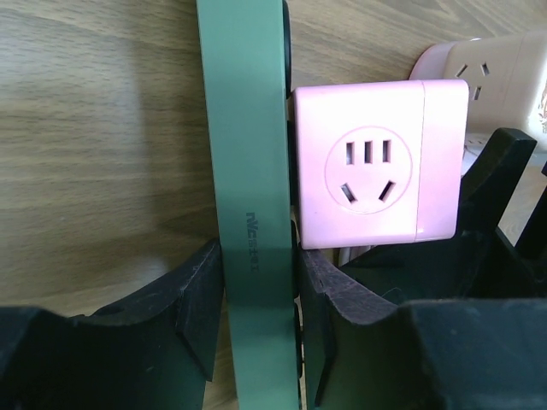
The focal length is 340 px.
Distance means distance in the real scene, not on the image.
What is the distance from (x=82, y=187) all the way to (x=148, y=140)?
3.3cm

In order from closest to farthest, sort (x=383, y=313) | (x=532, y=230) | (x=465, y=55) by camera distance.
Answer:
1. (x=383, y=313)
2. (x=532, y=230)
3. (x=465, y=55)

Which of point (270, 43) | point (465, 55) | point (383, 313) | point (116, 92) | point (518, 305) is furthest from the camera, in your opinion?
point (465, 55)

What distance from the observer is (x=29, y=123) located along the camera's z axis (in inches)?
4.67

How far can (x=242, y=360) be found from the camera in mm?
152

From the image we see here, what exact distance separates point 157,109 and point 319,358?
0.386 feet

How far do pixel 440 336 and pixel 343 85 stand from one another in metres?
0.099

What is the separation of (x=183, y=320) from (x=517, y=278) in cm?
14.9

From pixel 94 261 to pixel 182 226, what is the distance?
4.1cm

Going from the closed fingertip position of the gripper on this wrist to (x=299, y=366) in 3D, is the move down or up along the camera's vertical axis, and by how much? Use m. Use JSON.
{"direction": "down", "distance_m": 0.057}

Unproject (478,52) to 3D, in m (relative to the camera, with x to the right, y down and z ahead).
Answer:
(0.120, -0.093, 0.196)

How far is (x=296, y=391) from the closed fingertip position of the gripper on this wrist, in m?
0.072

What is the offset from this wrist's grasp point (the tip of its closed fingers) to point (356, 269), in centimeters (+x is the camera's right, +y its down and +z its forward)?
(4.8, 1.5, 2.6)

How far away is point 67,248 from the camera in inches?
5.29

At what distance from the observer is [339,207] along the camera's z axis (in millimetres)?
123

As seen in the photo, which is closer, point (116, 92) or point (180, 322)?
point (180, 322)

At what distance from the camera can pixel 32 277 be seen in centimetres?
12.9

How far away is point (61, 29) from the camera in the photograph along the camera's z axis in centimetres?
11.8

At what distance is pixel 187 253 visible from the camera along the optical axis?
0.167 m

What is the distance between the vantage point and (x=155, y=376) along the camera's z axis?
6.6 centimetres

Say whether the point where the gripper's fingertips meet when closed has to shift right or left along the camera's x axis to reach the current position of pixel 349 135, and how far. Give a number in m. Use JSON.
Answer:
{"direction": "right", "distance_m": 0.032}

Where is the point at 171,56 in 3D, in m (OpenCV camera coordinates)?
(-0.045, -0.066, 0.143)

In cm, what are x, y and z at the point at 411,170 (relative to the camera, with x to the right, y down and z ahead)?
(4.9, -1.4, 12.0)

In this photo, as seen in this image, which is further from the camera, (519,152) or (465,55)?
(465,55)

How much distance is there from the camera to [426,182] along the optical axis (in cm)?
12.1

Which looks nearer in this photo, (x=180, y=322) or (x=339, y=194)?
(x=180, y=322)
